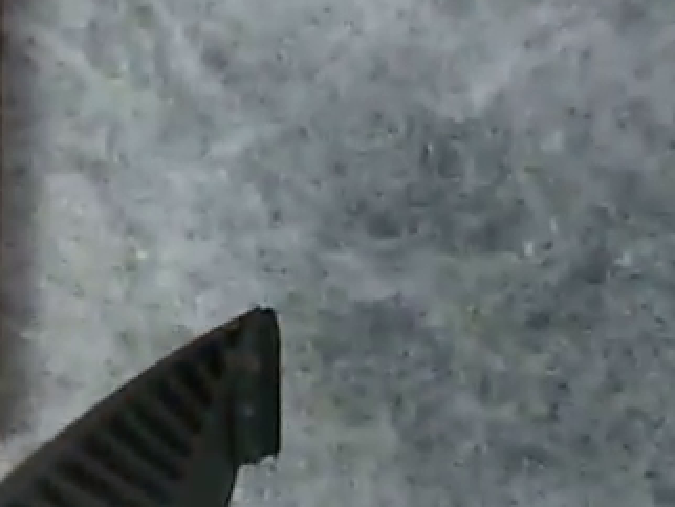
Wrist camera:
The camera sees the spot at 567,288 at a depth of 0.141 m.
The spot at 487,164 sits 0.139 m from the camera.
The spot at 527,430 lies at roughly 0.144 m from the camera.
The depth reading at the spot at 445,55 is 0.137 m.
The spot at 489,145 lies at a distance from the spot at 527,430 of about 0.043 m.
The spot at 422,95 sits 0.137 m from the camera.
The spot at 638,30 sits 0.137 m from the camera.
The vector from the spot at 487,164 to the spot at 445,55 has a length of 0.017 m.
